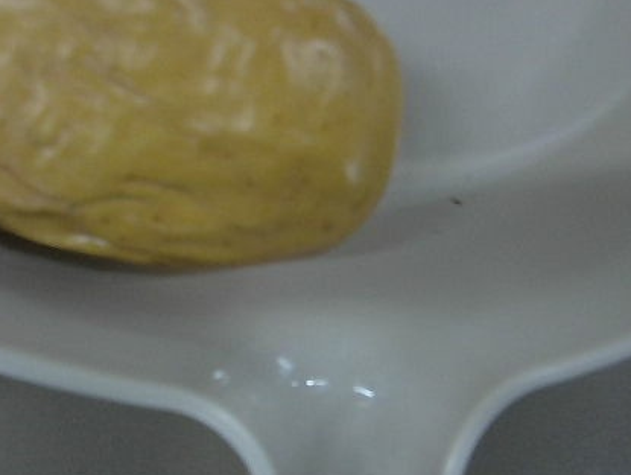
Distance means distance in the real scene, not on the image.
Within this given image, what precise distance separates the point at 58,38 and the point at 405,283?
2.76 inches

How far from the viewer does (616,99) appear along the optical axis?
0.529 feet

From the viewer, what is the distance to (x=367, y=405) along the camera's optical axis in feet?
0.36

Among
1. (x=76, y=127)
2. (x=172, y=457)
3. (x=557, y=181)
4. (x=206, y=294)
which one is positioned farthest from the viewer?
(x=172, y=457)

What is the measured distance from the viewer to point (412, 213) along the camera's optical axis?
0.486 ft

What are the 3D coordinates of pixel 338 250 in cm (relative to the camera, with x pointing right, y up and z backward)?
(0.4, -0.2, -13.3)

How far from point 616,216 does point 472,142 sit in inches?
1.40

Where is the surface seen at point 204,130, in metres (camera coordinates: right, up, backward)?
(-0.015, 0.014, -0.094)

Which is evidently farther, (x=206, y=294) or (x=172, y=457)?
(x=172, y=457)

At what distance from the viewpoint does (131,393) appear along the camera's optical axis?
91 mm

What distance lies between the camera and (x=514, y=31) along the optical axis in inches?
6.32

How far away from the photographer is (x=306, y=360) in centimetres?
11.2

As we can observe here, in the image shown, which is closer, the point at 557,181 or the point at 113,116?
the point at 113,116

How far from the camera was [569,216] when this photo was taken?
0.14 meters

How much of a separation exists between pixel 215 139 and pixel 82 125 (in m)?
0.02

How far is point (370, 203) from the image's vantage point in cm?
11.1

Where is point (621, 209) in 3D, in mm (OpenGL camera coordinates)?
(59, 5, -140)

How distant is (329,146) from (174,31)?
0.03m

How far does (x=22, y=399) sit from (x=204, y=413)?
9.3cm

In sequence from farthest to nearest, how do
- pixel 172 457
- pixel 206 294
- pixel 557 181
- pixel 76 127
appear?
pixel 172 457, pixel 557 181, pixel 206 294, pixel 76 127

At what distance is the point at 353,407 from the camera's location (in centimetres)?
11.1

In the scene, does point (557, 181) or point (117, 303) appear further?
point (557, 181)
